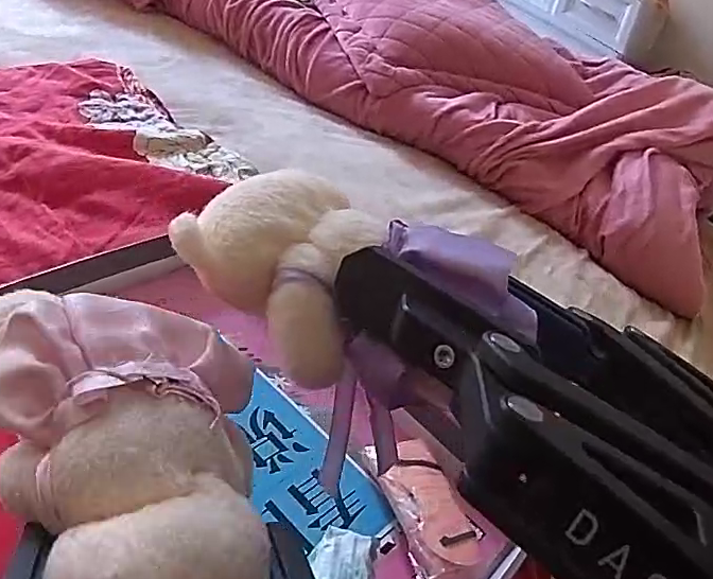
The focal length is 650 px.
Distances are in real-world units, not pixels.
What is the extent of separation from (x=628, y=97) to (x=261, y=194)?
83.2cm

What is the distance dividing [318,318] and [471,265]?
0.132 feet

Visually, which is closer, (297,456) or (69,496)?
(69,496)

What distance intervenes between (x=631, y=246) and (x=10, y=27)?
2.727 ft

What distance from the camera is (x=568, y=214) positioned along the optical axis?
2.429 feet

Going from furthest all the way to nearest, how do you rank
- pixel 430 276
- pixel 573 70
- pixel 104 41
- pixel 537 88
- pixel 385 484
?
pixel 573 70, pixel 537 88, pixel 104 41, pixel 385 484, pixel 430 276

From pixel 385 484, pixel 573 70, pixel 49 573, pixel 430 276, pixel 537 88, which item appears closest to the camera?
pixel 49 573

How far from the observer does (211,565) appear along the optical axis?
8.5cm

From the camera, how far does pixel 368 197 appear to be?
63.8 centimetres

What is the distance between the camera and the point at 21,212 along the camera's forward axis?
43.6cm

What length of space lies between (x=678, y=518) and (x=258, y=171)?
0.542 metres

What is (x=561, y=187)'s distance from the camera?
0.741 meters

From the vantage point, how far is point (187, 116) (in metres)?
0.671

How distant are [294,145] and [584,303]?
339 millimetres

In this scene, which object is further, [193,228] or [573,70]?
[573,70]

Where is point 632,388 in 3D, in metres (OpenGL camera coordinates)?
(0.077, -0.024, -0.165)

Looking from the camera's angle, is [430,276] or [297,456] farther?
[297,456]

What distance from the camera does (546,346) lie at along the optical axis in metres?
0.172

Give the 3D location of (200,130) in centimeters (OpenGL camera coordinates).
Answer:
(-15.1, 16.3, -63.5)

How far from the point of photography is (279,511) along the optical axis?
1.042ft

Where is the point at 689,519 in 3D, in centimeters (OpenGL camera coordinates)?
(5.6, -3.3, -9.1)

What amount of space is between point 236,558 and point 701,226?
1.180 meters

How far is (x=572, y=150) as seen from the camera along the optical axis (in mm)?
760
